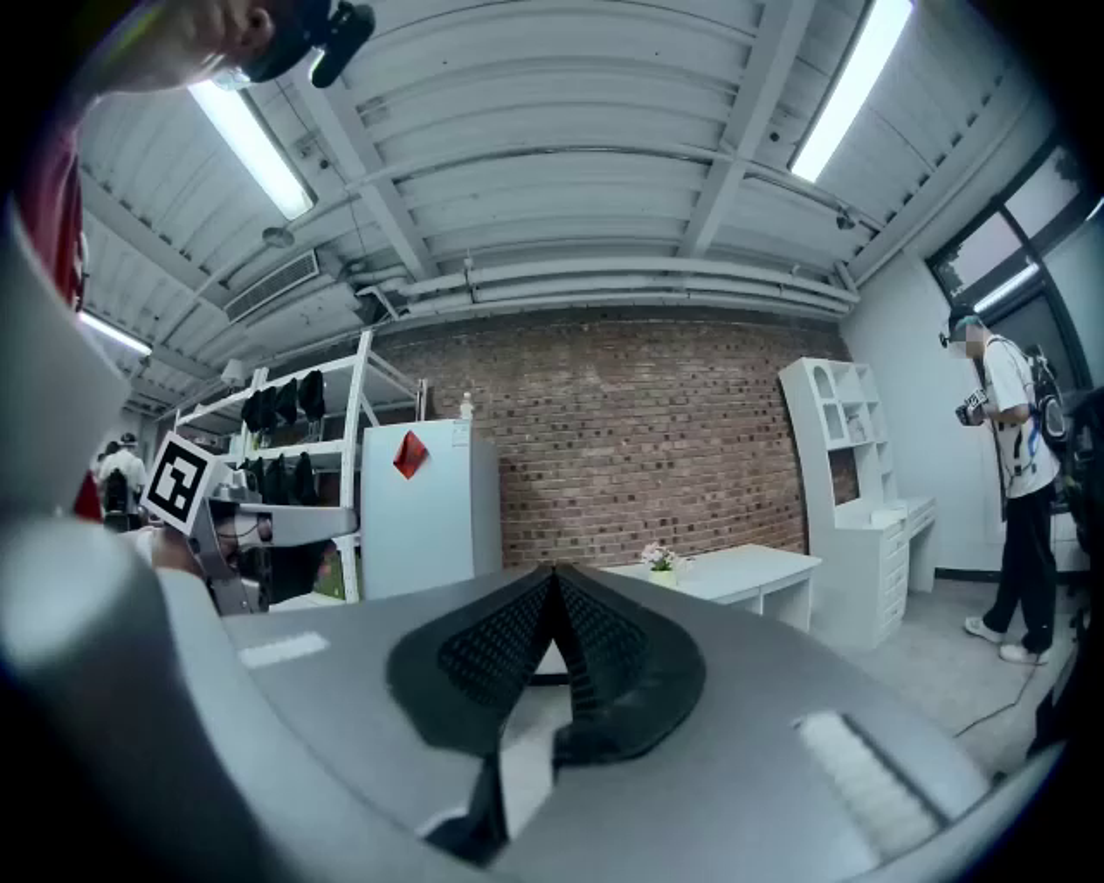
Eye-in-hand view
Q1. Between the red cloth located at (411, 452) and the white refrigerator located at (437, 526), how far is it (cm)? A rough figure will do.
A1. 31 cm

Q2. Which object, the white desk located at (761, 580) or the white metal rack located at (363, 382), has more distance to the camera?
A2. the white metal rack

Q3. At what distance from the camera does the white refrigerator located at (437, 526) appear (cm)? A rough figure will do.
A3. 92 cm

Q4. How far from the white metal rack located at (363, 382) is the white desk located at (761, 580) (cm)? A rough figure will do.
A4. 195 cm

